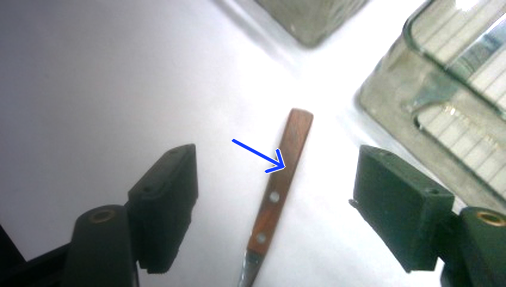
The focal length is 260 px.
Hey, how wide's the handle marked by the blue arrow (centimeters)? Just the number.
1.3
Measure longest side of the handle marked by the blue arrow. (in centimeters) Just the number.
10.0
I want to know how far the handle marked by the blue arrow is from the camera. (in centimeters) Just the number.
17.3
